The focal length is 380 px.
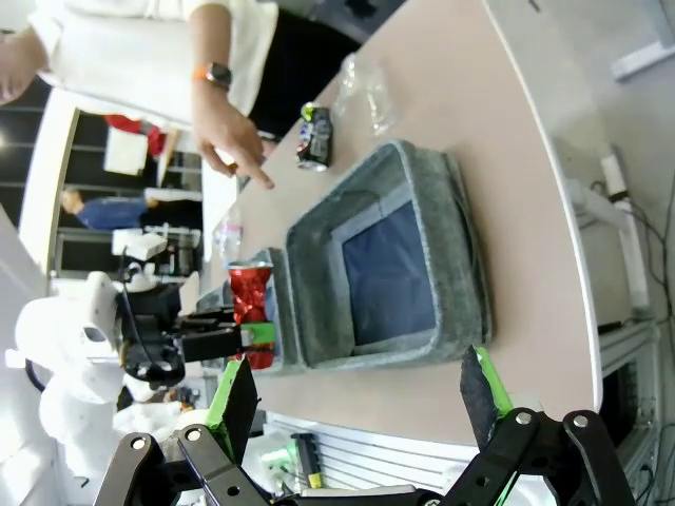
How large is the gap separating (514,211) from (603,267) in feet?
2.243

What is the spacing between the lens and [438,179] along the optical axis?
0.378m

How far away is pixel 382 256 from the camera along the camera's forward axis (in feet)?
1.703

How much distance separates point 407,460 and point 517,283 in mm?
475

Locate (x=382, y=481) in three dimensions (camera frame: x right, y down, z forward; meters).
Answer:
(0.100, 0.456, 0.718)

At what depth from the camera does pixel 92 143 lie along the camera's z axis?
5188 millimetres

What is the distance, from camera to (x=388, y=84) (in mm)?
526

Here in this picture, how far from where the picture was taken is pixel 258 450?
41.00 inches

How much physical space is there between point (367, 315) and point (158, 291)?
28.4cm

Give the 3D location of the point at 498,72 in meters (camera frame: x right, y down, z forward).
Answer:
(0.180, -0.211, 0.361)

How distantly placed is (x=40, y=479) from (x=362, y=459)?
467.9 cm

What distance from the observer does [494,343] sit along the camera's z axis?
36.6cm

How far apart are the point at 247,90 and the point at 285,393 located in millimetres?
674

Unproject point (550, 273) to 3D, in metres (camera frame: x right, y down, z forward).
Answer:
(0.198, 0.009, 0.316)

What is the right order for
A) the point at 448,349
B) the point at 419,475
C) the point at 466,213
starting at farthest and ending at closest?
the point at 419,475, the point at 466,213, the point at 448,349

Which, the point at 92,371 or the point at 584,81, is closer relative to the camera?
the point at 92,371

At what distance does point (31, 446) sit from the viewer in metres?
3.020

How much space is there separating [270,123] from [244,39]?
0.238 metres

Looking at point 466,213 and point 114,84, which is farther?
point 114,84

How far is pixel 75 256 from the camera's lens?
498.1 centimetres

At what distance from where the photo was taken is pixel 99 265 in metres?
5.196

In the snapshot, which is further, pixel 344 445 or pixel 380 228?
pixel 344 445

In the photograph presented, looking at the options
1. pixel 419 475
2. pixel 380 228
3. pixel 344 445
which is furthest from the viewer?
pixel 344 445
